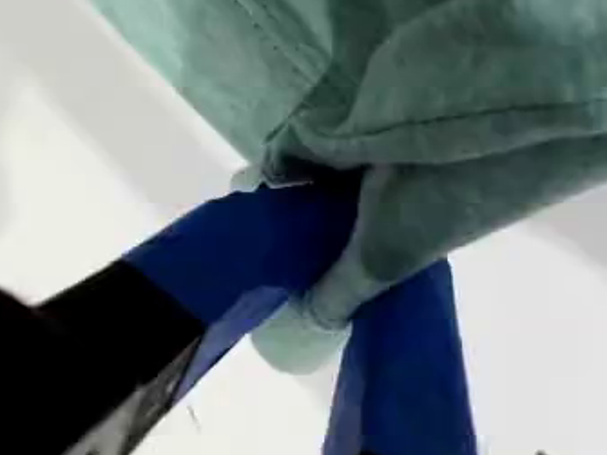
- From the viewpoint of this shot, is the spot at pixel (x=553, y=425) under 27 cm away?
- yes
- Of the spot at pixel (x=520, y=432) and the spot at pixel (x=247, y=412), which lies nearer to the camera?
- Of the spot at pixel (x=520, y=432) and the spot at pixel (x=247, y=412), nearest the camera position is the spot at pixel (x=520, y=432).
- Measure the straight-line distance from the spot at pixel (x=584, y=305) to the spot at pixel (x=520, y=432). In cm, please. Round it.
- A straight line from the spot at pixel (x=584, y=305) to the spot at pixel (x=520, y=432) would be 4 cm long.
- Depth of the spot at pixel (x=600, y=290) from the viewer (cm)? Round it.
- The spot at pixel (x=600, y=290) has a depth from the camera of 14 cm.
- I need the actual distance from the spot at pixel (x=89, y=203) to the spot at pixel (x=600, y=290), not the on-screen one. In cm, please. Round it.
- The actual distance between the spot at pixel (x=89, y=203) and the spot at pixel (x=600, y=290) is close to 12 cm.
- The spot at pixel (x=553, y=425) is how far from the spot at pixel (x=247, y=412) (cm)? Round it.
- The real-world distance between the spot at pixel (x=247, y=412) and the spot at pixel (x=553, y=425) is approximately 9 cm.
- How far from the camera would you say the spot at pixel (x=519, y=376) is (cm)? Round it.
- Looking through the camera, the spot at pixel (x=519, y=376) is about 17 cm away.
- Which sits in front relative to the camera, the spot at pixel (x=584, y=305) or the spot at pixel (x=89, y=203)?
- Measured from the camera, the closer of the spot at pixel (x=584, y=305) and the spot at pixel (x=89, y=203) is the spot at pixel (x=584, y=305).
